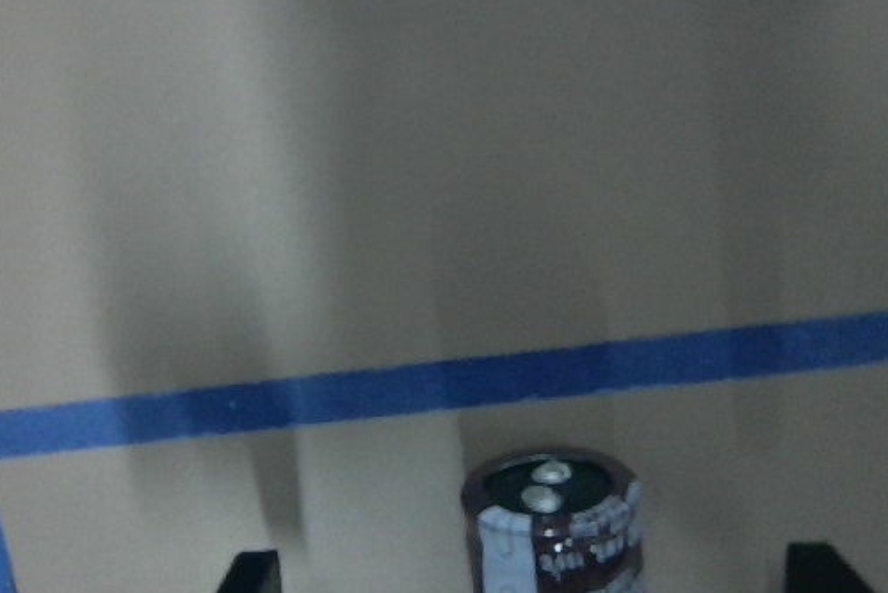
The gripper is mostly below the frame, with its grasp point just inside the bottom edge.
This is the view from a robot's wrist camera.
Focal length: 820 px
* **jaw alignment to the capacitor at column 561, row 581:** 6 mm right, 1 mm down.
